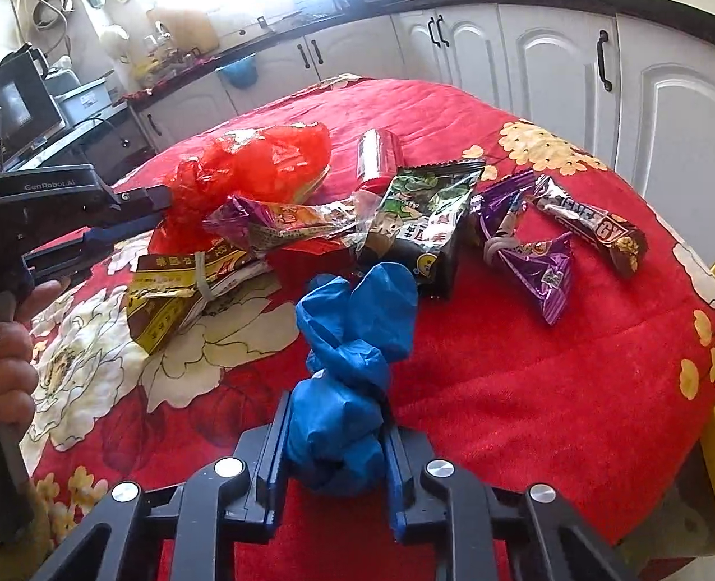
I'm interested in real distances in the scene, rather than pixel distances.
[INFO] point-to-point distance point x=564, y=419–point x=191, y=360: 172 mm.
[INFO] deeper of point x=262, y=267 and point x=194, y=418: Point x=262, y=267.
[INFO] lens-to-point x=285, y=264 distance: 169 mm.
[INFO] point x=166, y=384 z distance from camera: 152 mm.
[INFO] point x=564, y=419 or point x=191, y=360 nearer camera: Point x=564, y=419.
